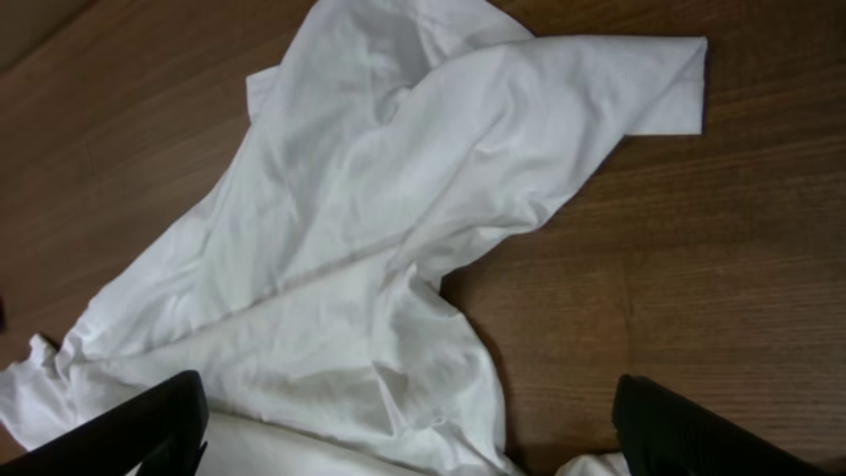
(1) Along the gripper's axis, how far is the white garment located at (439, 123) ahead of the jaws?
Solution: Estimated 18.4 cm.
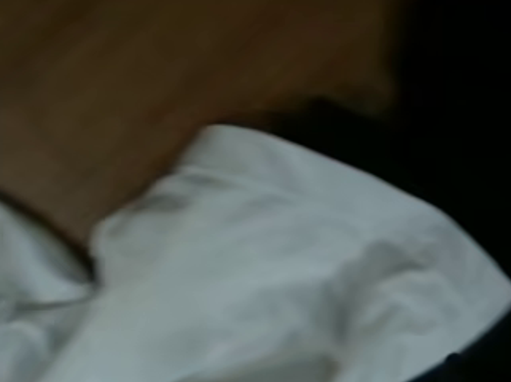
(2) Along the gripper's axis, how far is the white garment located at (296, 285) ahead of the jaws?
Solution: Estimated 12.6 cm.
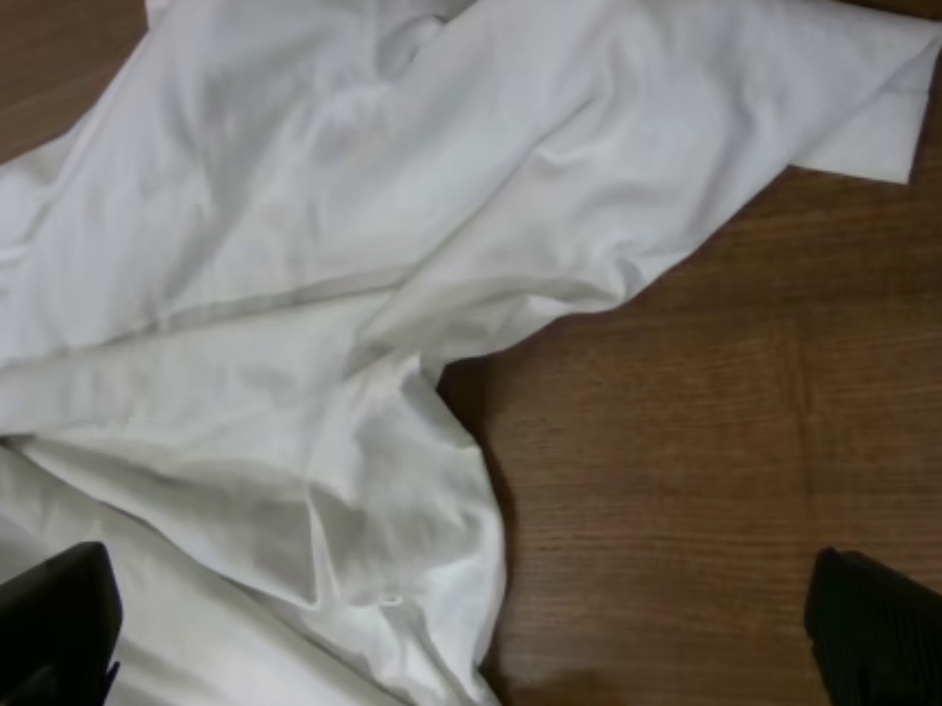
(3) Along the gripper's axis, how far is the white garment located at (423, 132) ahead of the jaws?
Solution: Estimated 18.3 cm.
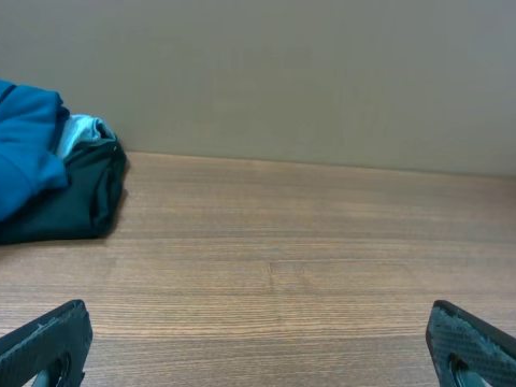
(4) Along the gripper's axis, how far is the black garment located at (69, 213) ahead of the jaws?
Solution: Estimated 24.8 cm.
